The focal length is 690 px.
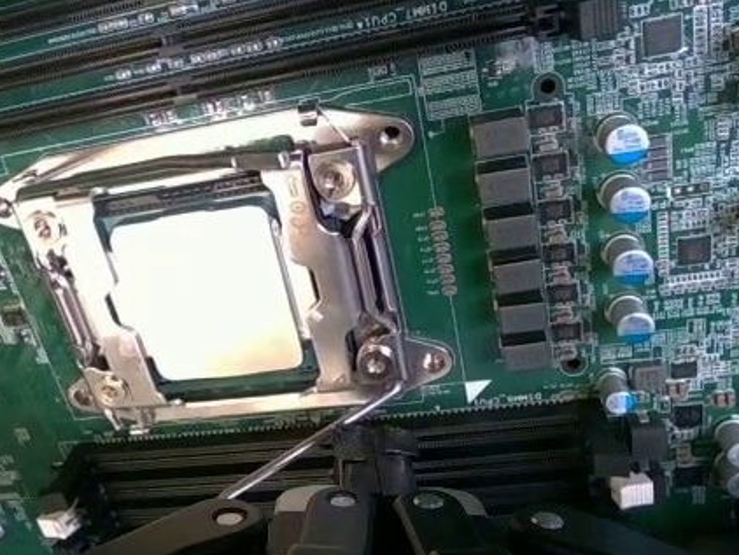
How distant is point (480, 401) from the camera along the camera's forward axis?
17.4 cm

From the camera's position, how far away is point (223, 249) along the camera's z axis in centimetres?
15.2

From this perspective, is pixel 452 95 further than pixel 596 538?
Yes

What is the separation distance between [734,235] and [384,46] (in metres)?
0.083

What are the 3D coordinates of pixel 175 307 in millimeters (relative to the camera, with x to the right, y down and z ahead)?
(-46, 7, 160)

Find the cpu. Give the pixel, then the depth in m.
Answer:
[204,293], 0.157 m

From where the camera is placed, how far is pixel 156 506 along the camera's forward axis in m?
0.196

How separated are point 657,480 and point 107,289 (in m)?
0.141

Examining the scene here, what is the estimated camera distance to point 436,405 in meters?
0.176

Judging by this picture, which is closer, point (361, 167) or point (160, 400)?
point (361, 167)

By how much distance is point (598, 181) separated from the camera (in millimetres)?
146

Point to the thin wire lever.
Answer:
(317, 438)

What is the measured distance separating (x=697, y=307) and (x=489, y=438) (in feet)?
0.187

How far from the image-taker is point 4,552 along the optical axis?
8.57 inches

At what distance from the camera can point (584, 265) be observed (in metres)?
0.155

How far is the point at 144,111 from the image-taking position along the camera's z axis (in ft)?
0.470

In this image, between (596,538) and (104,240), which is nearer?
(596,538)

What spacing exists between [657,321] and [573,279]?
2.2 cm

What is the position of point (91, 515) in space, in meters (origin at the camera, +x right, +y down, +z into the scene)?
(-0.078, 0.067, 0.189)
